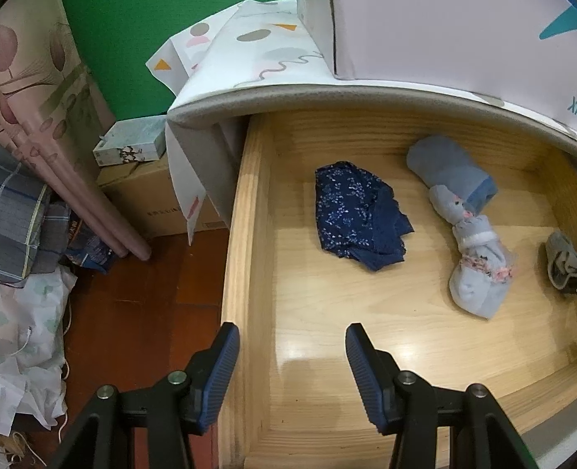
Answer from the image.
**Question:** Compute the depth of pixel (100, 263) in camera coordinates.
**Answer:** About 55.9 cm.

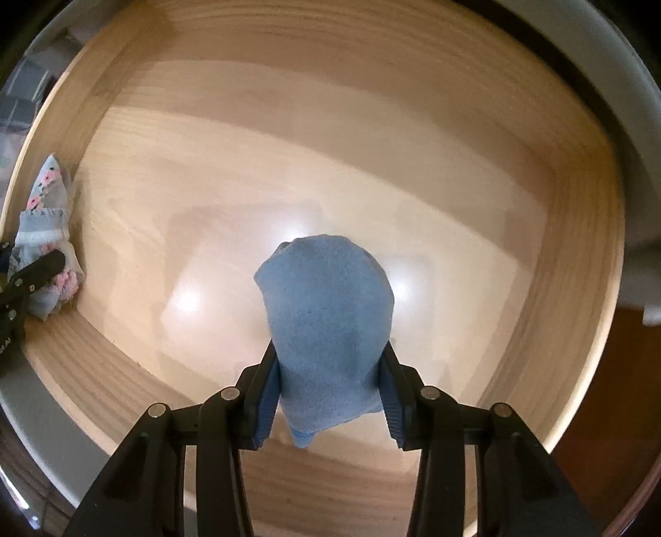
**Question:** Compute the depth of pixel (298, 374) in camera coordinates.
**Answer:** About 9.6 cm.

